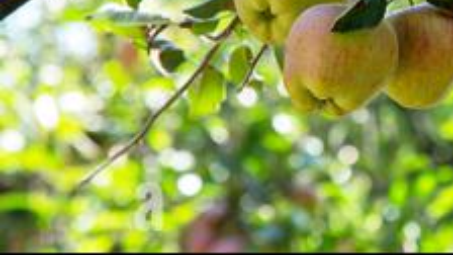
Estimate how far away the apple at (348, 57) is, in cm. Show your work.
Edge pixels: (282, 59), (398, 59)
Real span ≈ 6.7 cm
Apparent span = 398 − 282 = 116 px
Focal length ≈ 2090 px
Depth = focal length × real span ÷ apparent span = 2090 × 6.7 ÷ 116 = 120.7 cm
